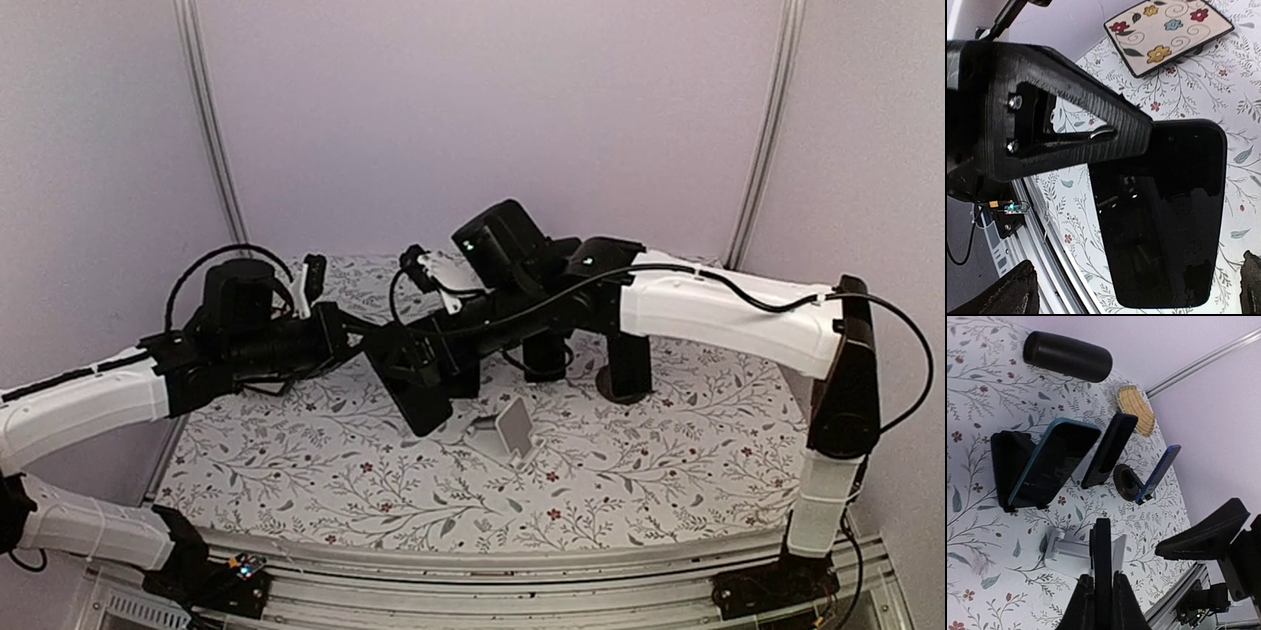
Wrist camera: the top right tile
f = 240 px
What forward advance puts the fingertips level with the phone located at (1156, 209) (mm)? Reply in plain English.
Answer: The along-axis distance from the fingertips to the phone located at (1156, 209) works out to 41 millimeters.
